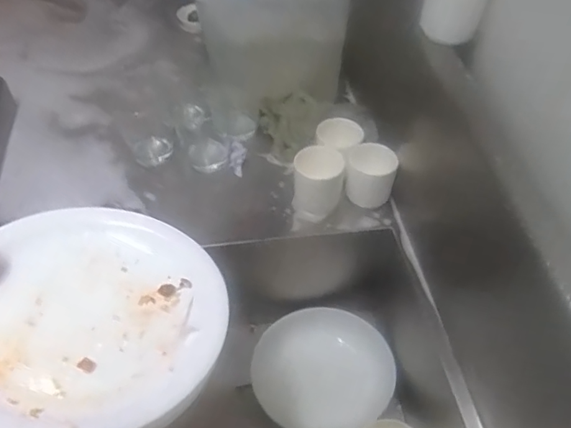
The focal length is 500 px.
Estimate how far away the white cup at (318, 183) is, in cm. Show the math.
Opposite edges: (317, 144), (317, 222)
Real span ≈ 10.3 cm
Apparent span = 222 − 144 = 78 px
Depth = focal length × real span ÷ apparent span = 500 × 10.3 ÷ 78 = 66.0 cm
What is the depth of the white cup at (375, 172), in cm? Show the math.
Opposite edges: (371, 142), (371, 210)
Real span ≈ 9.2 cm
Apparent span = 210 − 142 = 68 px
Depth = focal length × real span ÷ apparent span = 500 × 9.2 ÷ 68 = 67.6 cm
